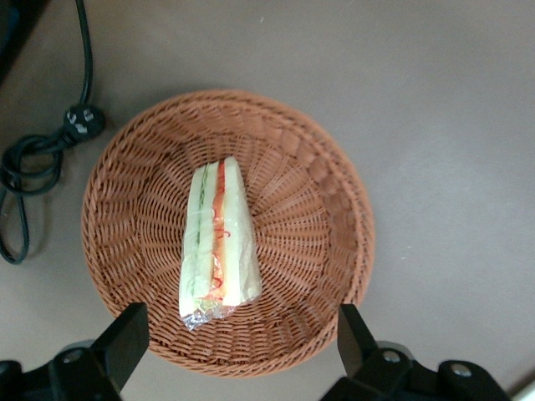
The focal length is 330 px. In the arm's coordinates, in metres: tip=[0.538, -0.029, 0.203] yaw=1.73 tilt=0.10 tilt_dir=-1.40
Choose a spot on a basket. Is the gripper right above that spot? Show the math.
Basket: at (326, 192)
Spot straight below the gripper: (275, 224)
Offset right in the picture ≈ 0.053 m
Offset up in the picture ≈ 0.035 m
Picture right, in the arm's axes = (cos(yaw), sin(yaw)) = (cos(1.73), sin(1.73)) = (-0.159, 0.987)
Picture up, in the arm's axes = (-sin(yaw), cos(yaw)) = (-0.987, -0.159)
Move = offset right × picture right + offset up × picture up = 0.053 × (-0.159, 0.987) + 0.035 × (-0.987, -0.159) = (-0.043, 0.047) m
New position = tip + move = (0.538, -0.029) + (-0.043, 0.047) = (0.495, 0.018) m
Distance to move = √((-0.043)² + 0.047²) = 0.064 m
Lined up (within 0.02 m)? 0.064 ≥ 0.02, so no
